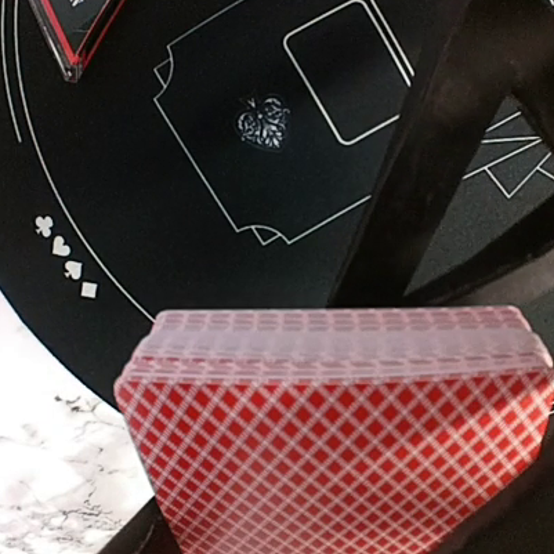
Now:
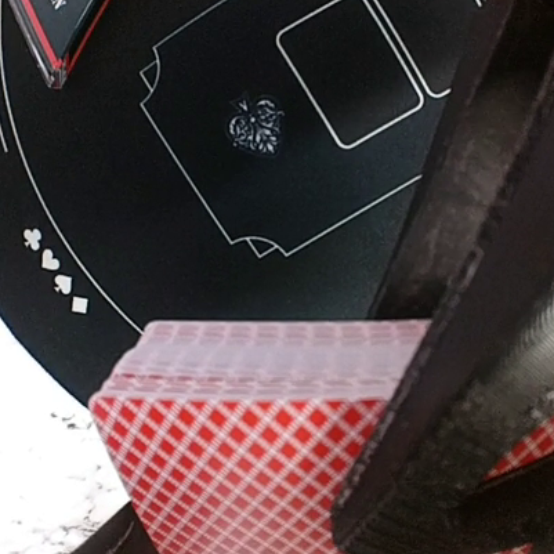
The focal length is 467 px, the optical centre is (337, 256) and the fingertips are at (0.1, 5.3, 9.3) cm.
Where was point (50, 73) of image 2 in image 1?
[67, 68]
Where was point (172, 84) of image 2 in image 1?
[184, 81]
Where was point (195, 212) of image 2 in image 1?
[203, 201]
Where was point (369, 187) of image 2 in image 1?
[367, 180]
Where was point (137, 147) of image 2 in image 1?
[149, 139]
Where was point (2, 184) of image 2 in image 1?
[14, 173]
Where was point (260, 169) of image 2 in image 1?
[266, 162]
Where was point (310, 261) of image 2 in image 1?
[310, 249]
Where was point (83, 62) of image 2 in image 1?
[98, 58]
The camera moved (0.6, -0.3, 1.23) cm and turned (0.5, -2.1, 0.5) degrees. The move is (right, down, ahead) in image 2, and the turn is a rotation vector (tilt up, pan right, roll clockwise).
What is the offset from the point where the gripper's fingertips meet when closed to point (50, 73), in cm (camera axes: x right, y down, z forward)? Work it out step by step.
Same point in image 1: (67, 68)
Lens distortion: too large to triangulate
Depth ~ 13.2 cm
Right of the camera ~ -9.9 cm
Down from the camera ~ -6.3 cm
Offset = (right, down, depth) - fingertips = (-9.9, -6.3, 13.2) - (0.1, 5.3, 9.3) = (-10.0, -11.6, 3.9) cm
Between the fingers? no
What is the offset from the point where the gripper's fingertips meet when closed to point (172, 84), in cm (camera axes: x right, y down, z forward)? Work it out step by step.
Same point in image 1: (184, 81)
Lens distortion: significant, but it mostly cancels in the depth
With the camera's turn undone = (184, 81) rotated by (-0.5, 2.1, -0.5) degrees = (202, 89)
Parallax in x = 202 - 172 = 30 px
Pixels from centre = 202 - 337 = -135 px
Depth = (focal length * move right - pixels from centre * move ahead) / parallax = (467 * 0.6 - (-135) * 1.23) / 30 = (280.2 - (-166.05)) / 30 = 446.25 / 30 = 14.9 cm
Right of the camera ~ -5.8 cm
Down from the camera ~ -6.0 cm
Offset = (right, down, depth) - fingertips = (-5.8, -6.0, 14.9) - (0.1, 5.3, 9.3) = (-5.9, -11.3, 5.6) cm
Between the fingers? no
